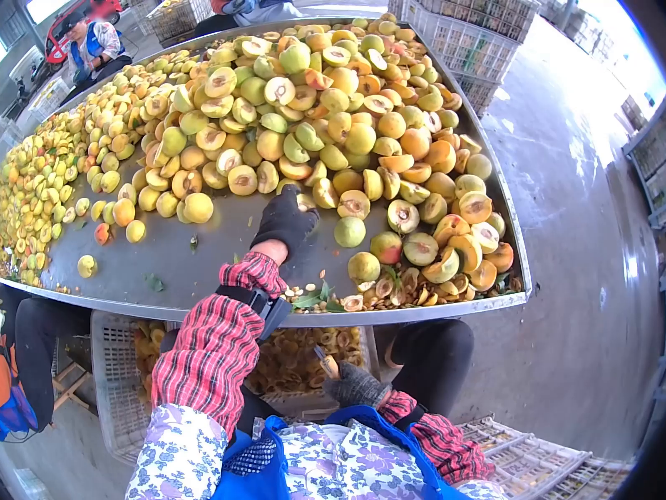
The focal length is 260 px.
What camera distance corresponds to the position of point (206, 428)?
0.568 feet

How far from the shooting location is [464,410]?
72.3 centimetres

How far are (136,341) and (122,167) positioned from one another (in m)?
0.601

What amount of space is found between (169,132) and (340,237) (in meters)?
0.406

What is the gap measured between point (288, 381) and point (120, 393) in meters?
0.613

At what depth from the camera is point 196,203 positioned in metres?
0.440

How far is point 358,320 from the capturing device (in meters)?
0.386

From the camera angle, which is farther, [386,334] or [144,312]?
[386,334]

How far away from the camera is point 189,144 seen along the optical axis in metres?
0.482

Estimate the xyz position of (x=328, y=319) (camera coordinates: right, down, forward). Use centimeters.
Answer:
(-0.6, 10.7, 38.7)

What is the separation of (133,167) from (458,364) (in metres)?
0.931

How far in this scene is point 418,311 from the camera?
38.6cm

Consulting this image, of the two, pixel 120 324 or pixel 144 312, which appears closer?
pixel 144 312

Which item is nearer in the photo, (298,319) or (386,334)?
(298,319)

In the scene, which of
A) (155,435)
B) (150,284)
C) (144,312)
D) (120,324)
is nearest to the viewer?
(155,435)

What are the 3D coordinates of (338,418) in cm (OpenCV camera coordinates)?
(1.4, 24.9, 32.2)

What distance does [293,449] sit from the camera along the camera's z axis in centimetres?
22.5

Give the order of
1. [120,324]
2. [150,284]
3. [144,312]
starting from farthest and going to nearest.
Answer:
1. [120,324]
2. [150,284]
3. [144,312]

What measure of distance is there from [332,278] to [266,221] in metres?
0.157

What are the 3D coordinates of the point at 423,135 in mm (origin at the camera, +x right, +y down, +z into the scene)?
(194, -237, 478)

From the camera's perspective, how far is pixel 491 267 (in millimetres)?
417

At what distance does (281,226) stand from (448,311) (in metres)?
0.300

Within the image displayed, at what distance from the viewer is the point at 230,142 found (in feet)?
1.544
